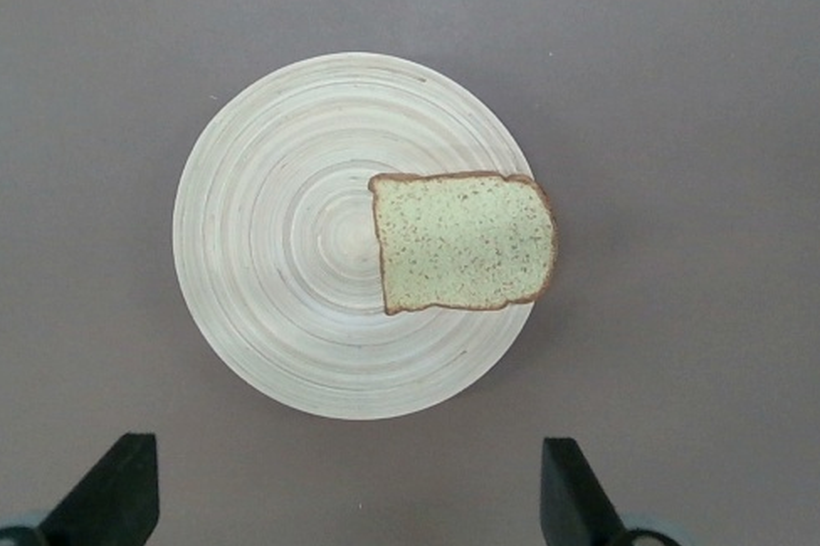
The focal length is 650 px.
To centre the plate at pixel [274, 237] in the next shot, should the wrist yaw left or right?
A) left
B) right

A

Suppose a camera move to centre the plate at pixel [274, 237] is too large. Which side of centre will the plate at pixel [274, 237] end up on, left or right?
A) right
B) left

A

